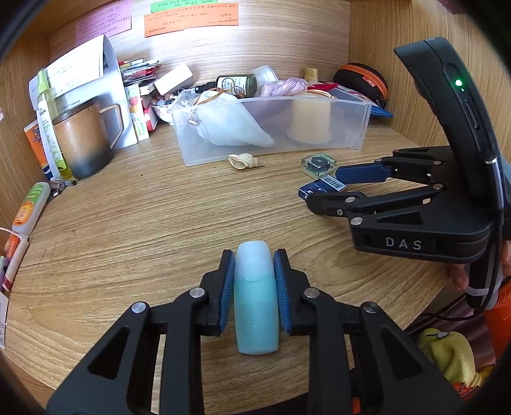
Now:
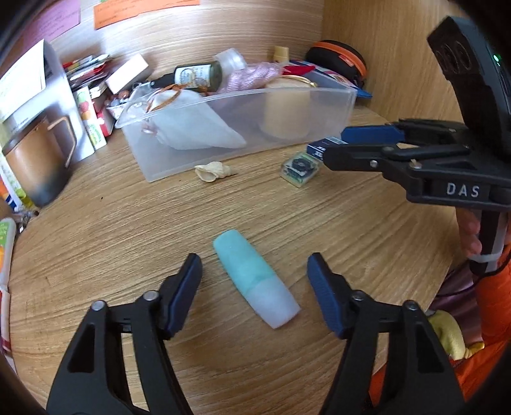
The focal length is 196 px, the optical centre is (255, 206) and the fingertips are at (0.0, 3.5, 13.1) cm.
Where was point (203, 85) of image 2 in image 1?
[240, 93]
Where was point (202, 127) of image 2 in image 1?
[238, 125]
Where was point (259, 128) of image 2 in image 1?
[286, 133]
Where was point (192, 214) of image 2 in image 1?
[223, 190]
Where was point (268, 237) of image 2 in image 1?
[284, 212]
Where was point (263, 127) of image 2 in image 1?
[289, 132]
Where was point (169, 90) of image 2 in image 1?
[212, 90]
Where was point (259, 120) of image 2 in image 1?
[287, 126]
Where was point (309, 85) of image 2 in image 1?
[330, 98]
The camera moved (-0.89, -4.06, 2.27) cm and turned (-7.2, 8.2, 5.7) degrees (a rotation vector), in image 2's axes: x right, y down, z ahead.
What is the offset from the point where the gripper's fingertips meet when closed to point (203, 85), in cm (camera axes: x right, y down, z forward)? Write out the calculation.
Match in image 1: (240, 93)
Lens distortion: too large to triangulate
Depth ≈ 18.5 cm
Right of the camera ≈ -5.9 cm
Down from the camera ≈ -13.6 cm
Offset = (right, down, depth) - fingertips = (-5.9, -13.6, 18.5) - (0.0, 3.5, 13.1) = (-5.9, -17.1, 5.4) cm
Would the fingertips close on that exact spot? no
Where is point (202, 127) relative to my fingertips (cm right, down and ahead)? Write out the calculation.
Match in image 1: (238, 125)
Lens distortion: small
Corrected for the turn = (238, 125) rotated by (7.2, -8.2, -5.7) degrees = (197, 95)
Shift in y = 95 - 127 = -32 px
Pixels from centre = 95 - 206 = -111 px
Depth = (focal length · move down - pixels from centre · move ahead) / shift = (196 · (-4.06) - (-111) · 2.27) / (-32) = (-795.76 - (-251.97)) / (-32) = -543.79 / (-32) = 17.0 cm
Right of the camera ≈ -5.0 cm
Down from the camera ≈ -7.4 cm
Offset = (right, down, depth) - fingertips = (-5.0, -7.4, 17.0) - (0.0, 3.5, 13.1) = (-5.0, -10.9, 3.9) cm
Would the fingertips close on that exact spot? no
